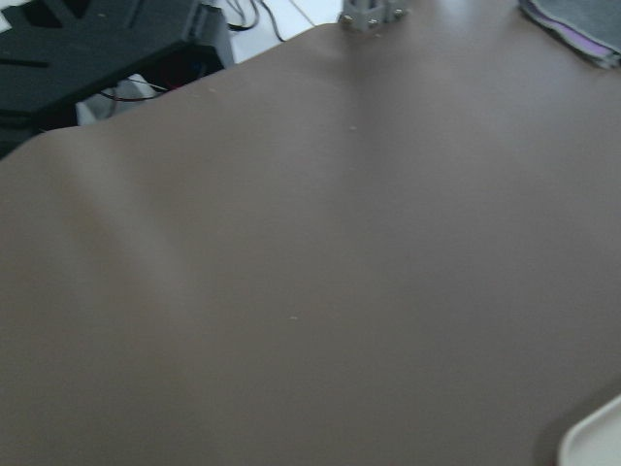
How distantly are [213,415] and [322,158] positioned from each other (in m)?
0.224

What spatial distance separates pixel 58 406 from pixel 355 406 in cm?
19.8

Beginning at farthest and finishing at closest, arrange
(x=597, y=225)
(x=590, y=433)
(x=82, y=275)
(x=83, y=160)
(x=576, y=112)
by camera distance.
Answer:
(x=576, y=112), (x=83, y=160), (x=597, y=225), (x=82, y=275), (x=590, y=433)

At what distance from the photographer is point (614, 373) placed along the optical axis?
311 mm

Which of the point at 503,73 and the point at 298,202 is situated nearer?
the point at 298,202

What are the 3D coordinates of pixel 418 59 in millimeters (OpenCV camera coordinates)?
(109, -178, 457)

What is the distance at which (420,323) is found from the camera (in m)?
0.328

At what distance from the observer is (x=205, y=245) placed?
357 mm

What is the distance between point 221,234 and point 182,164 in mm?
80

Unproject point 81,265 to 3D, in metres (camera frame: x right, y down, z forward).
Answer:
(-0.178, 0.023, 0.348)

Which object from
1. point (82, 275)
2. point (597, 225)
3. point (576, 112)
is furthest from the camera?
point (576, 112)

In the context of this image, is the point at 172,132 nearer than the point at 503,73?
Yes

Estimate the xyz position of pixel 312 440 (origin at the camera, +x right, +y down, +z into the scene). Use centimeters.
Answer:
(0.1, 13.2, 29.1)

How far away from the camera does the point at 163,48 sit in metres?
0.434

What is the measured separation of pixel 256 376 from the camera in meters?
0.310

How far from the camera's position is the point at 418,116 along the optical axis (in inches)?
16.58

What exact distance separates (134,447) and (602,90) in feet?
1.662

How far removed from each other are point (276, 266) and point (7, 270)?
206mm

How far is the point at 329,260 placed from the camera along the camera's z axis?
352 mm

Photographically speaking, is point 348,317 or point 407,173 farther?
point 407,173

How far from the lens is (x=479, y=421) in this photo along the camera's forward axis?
0.297 m

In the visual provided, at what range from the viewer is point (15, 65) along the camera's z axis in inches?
16.71

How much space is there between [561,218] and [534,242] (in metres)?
0.035
